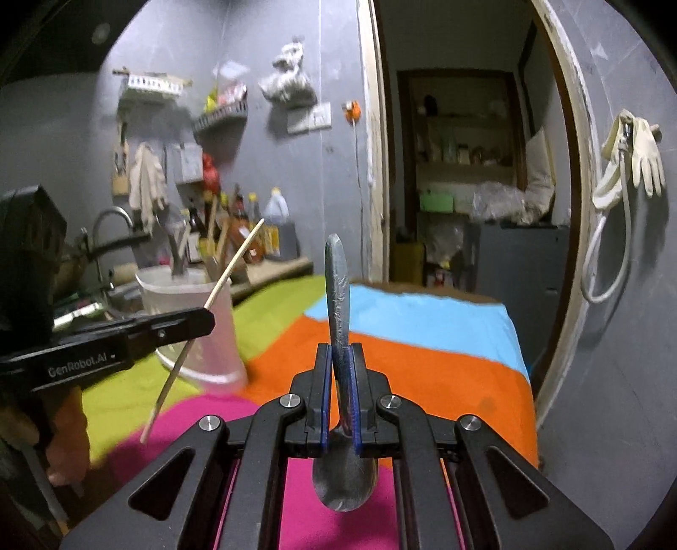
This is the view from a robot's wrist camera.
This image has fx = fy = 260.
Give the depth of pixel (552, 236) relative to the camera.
82.9 cm
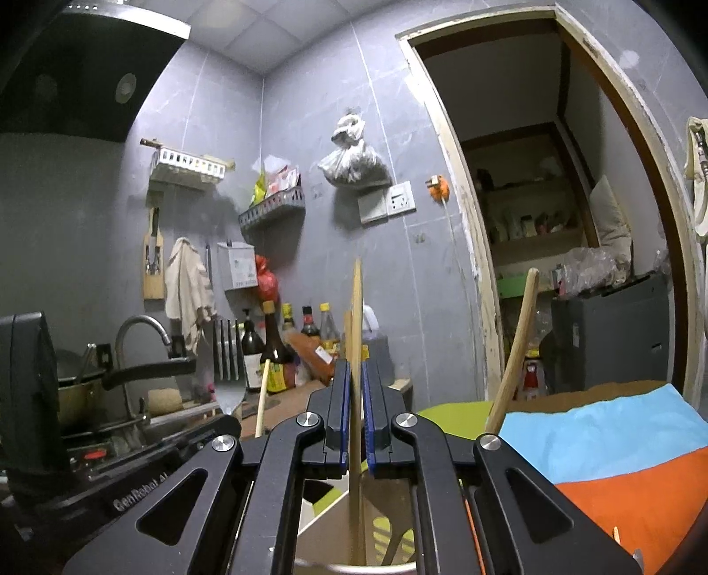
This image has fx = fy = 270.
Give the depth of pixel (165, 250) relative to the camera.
68.5 cm
